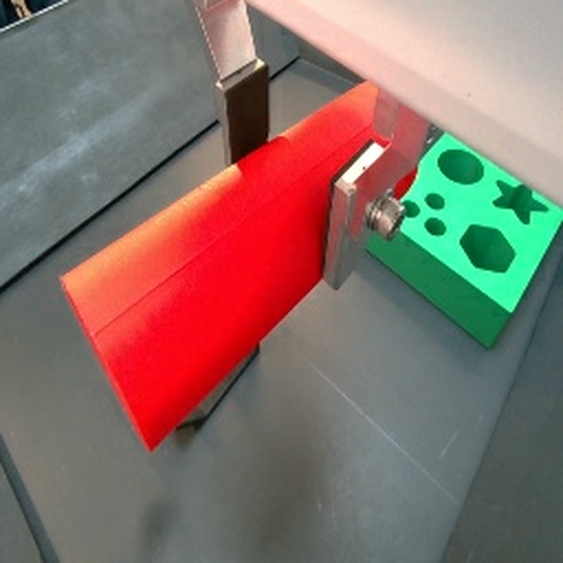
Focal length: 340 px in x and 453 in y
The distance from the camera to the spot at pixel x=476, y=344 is 35.5 centimeters.
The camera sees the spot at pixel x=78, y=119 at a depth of 47.7 centimeters.
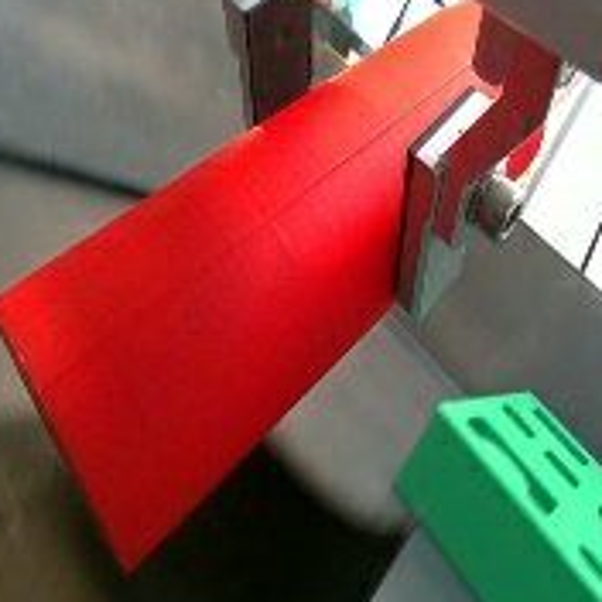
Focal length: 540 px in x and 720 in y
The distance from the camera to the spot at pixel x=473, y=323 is 56.4 centimeters.
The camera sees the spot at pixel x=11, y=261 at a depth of 26.4 centimeters.
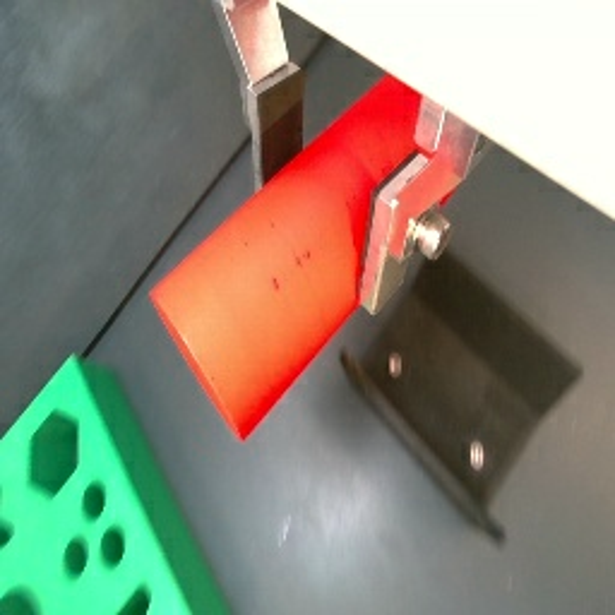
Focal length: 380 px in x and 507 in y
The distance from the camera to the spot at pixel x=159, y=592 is 26.1 centimeters.
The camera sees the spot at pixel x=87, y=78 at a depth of 32.8 centimeters.
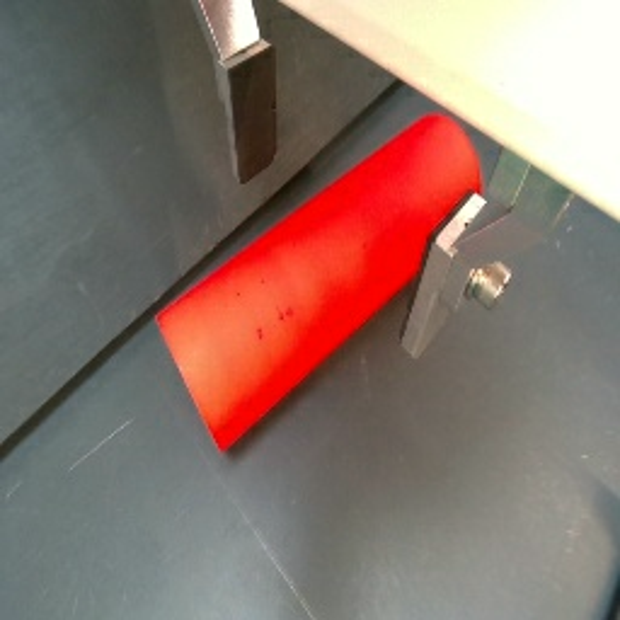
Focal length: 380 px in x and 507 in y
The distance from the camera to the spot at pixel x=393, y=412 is 17.6 centimeters.
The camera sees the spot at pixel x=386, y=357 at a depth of 18.7 centimeters.
